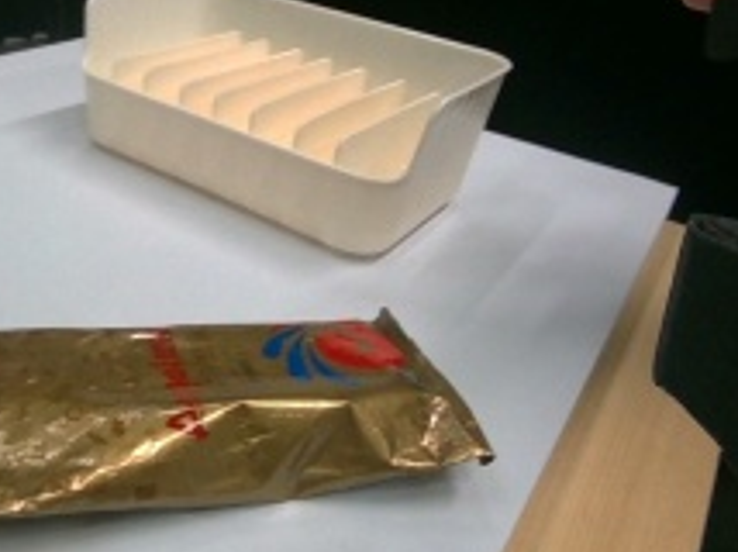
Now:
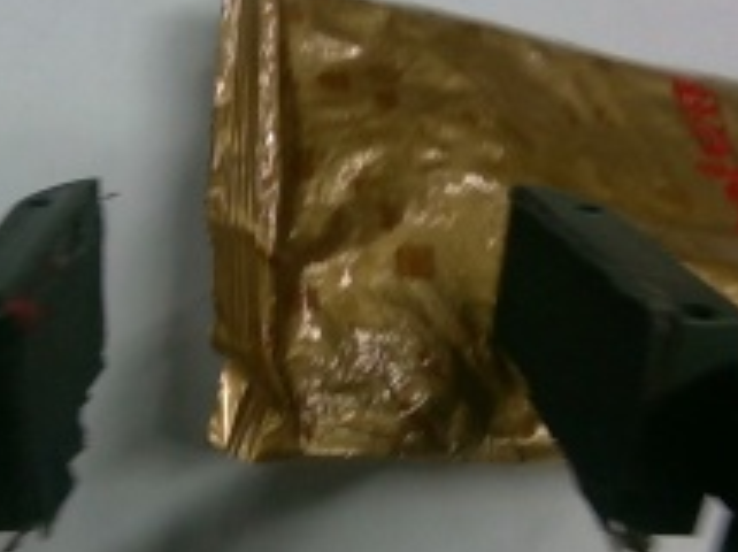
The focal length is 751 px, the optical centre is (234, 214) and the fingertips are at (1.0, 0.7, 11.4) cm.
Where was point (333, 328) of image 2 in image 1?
out of view
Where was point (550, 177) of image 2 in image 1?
[61, 387]
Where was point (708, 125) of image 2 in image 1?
[165, 347]
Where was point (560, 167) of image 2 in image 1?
[70, 381]
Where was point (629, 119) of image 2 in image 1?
[120, 353]
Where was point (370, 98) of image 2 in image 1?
out of view
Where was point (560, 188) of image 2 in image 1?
[66, 390]
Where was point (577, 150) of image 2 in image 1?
[83, 372]
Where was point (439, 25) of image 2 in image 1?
[20, 335]
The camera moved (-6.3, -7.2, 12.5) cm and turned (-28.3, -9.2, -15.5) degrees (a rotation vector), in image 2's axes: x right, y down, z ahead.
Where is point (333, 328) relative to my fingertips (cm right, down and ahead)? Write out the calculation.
In image 1: out of view, so can't triangulate
Depth by eye ~ 10.7 cm
Right of the camera = (x - centre x) * depth / focal length = (333 - 234) * 10.7 / 751 = 1.4 cm
Down from the camera = (y - centre y) * depth / focal length = (328 - 214) * 10.7 / 751 = 1.6 cm
Offset = (right, down, depth) - fingertips = (1.4, 1.6, 10.7) - (1.0, 0.7, 11.4) = (0.4, 0.9, -0.7) cm
Between the fingers? yes
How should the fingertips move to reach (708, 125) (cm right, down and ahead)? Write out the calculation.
In image 1: (165, 347)
Lens distortion: small
With the camera's turn undone = (165, 347) rotated by (28.3, 9.2, 15.5) degrees = (305, -37)
Shift in x = 305 - 708 = -403 px
Pixels from centre = 305 - 234 = 71 px
Depth = (focal length * move right - pixels from centre * move ahead) / shift = (751 * (-6.3) - 71 * 12.5) / (-403) = (-4731.3 - 887.5) / (-403) = -5618.8 / (-403) = 13.9 cm
Right of the camera = (x - centre x) * depth / focal length = (708 - 234) * 13.9 / 751 = 8.8 cm
Down from the camera = (y - centre y) * depth / focal length = (125 - 214) * 13.9 / 751 = -1.6 cm
Offset = (right, down, depth) - fingertips = (8.8, -1.6, 13.9) - (1.0, 0.7, 11.4) = (7.8, -2.3, 2.5) cm
Between the fingers? no
